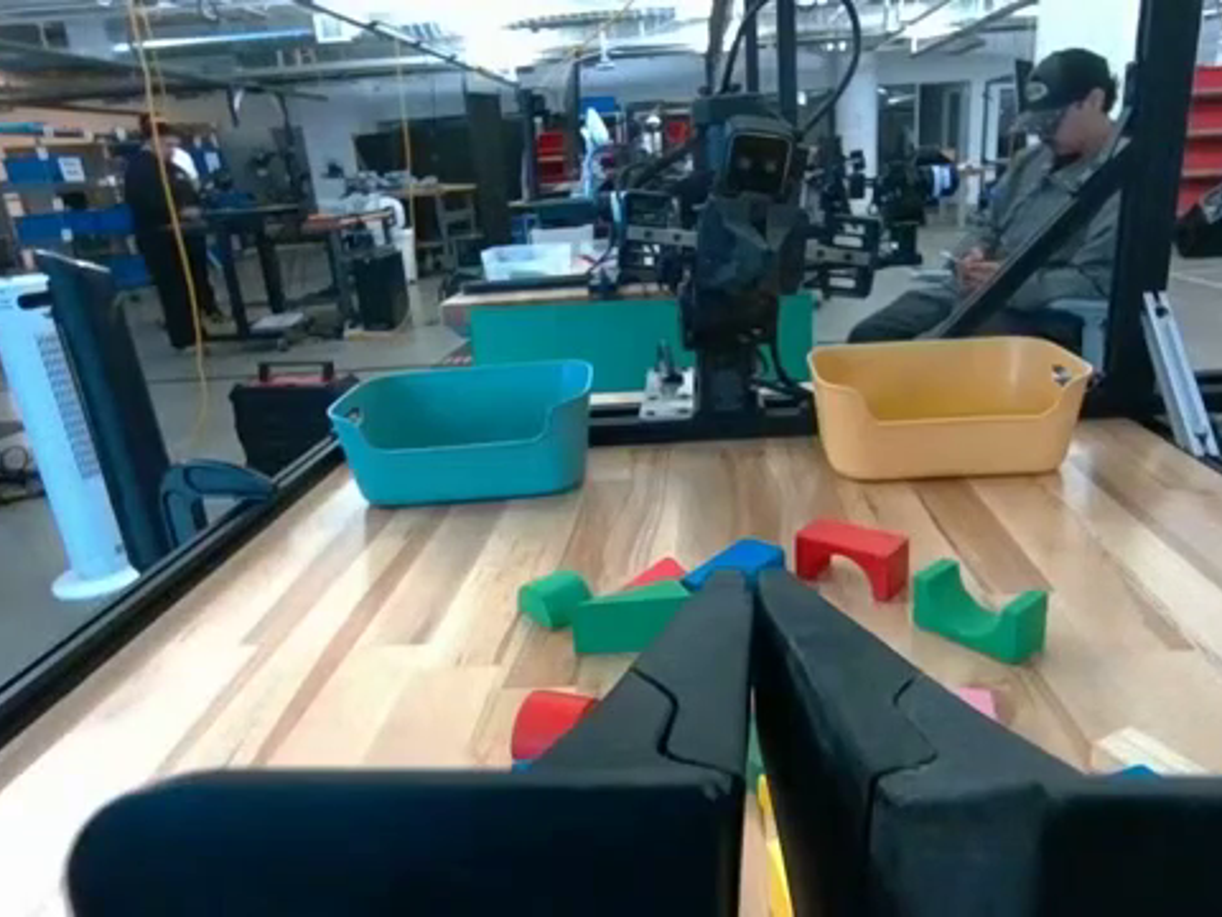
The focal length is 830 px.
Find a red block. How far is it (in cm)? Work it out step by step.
Location: (553, 711)
Endpoints: (512, 749), (567, 693)
Apparent size = √((567 - 512)² + (749 - 693)²) = 78 px
Actual size ≈ 3.4 cm
Distance from the camera = focal length × actual size / apparent size = 830 × 3.4 / 78 = 36.2 cm
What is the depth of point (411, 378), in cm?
74.4
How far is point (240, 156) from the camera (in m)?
4.300
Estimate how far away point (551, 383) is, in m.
0.747
